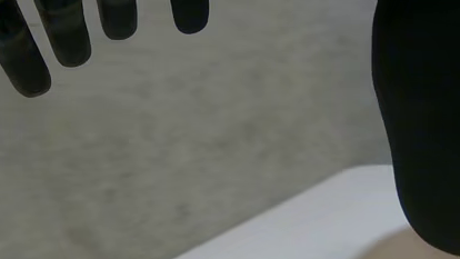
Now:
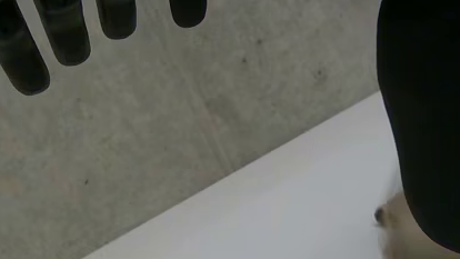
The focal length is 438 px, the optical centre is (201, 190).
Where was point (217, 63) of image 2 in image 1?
[82, 193]
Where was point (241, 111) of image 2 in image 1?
[103, 241]
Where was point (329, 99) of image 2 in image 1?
[190, 232]
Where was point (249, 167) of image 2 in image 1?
out of view
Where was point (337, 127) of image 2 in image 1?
out of view
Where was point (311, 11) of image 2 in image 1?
[179, 151]
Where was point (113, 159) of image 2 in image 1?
out of view
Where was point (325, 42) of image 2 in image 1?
[189, 180]
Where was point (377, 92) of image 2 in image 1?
[234, 228]
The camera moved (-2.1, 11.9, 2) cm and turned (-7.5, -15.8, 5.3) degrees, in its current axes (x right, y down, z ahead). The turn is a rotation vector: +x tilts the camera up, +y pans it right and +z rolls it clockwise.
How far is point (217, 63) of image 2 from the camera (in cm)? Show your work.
Match in image 1: (82, 193)
Lens distortion: small
With the camera's turn undone = (82, 193) rotated by (7.5, 15.8, -5.3) degrees = (203, 141)
Disparity in y = 141 - 63 = 78 px
Pixels from centre = 141 - 190 = -49 px
Depth = (focal length × move down - pixels from centre × move ahead) / disparity = (438 × 11.9 - (-49) × 2) / 78 = (5212.2 - (-98)) / 78 = 5310.2 / 78 = 68.1 cm
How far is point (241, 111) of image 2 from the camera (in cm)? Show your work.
Match in image 1: (103, 241)
Lens distortion: small
With the camera's turn undone = (103, 241) rotated by (7.5, 15.8, -5.3) degrees = (228, 186)
Disparity in y = 186 - 111 = 75 px
Pixels from centre = 186 - 190 = -4 px
Depth = (focal length × move down - pixels from centre × move ahead) / disparity = (438 × 11.9 - (-4) × 2) / 75 = (5212.2 - (-8)) / 75 = 5220.2 / 75 = 69.6 cm
